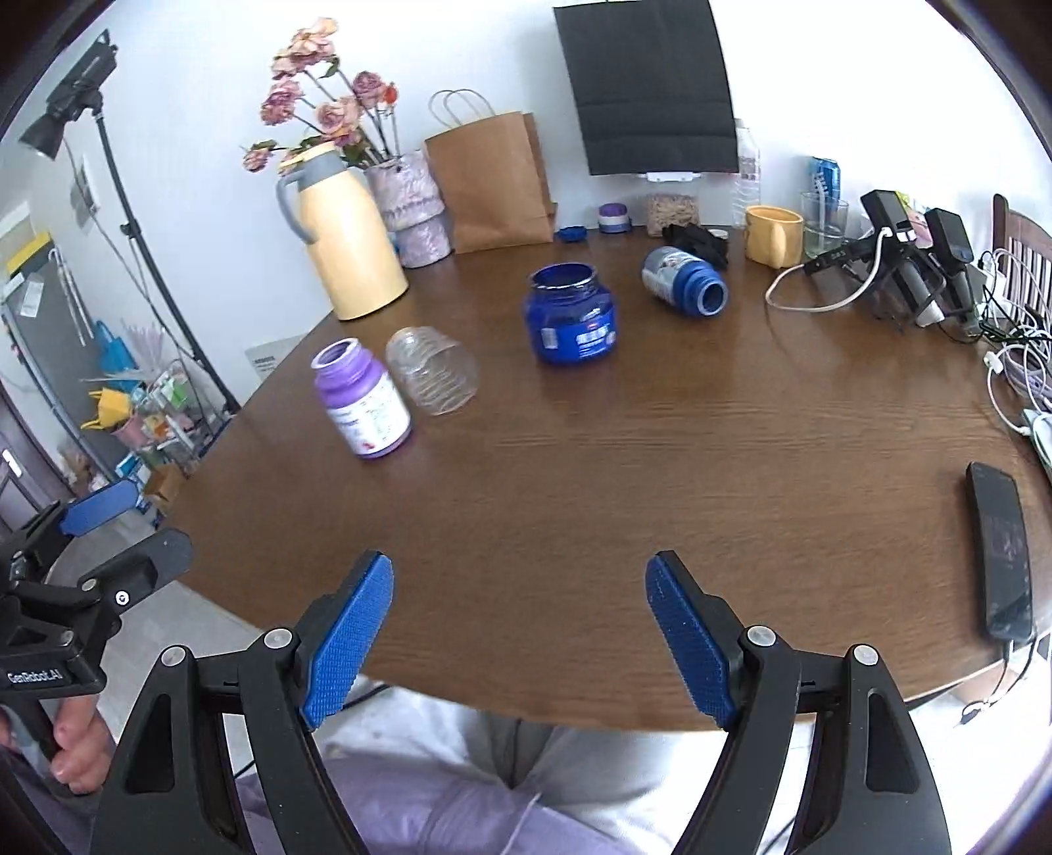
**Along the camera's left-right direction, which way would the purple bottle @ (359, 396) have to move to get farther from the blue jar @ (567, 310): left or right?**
left

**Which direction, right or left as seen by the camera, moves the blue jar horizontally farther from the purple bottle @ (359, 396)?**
right

